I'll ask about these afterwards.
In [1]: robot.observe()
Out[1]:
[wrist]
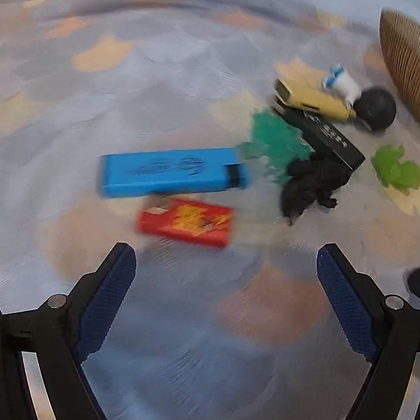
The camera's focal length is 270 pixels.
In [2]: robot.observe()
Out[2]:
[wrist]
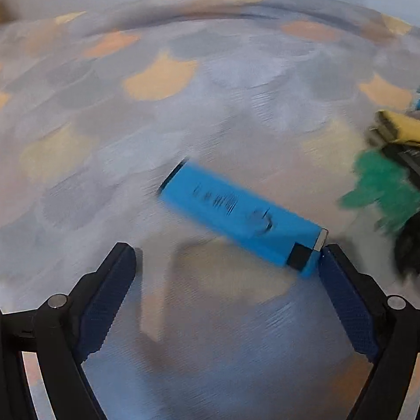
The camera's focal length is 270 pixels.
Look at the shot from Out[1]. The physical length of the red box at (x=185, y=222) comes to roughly 46 mm.
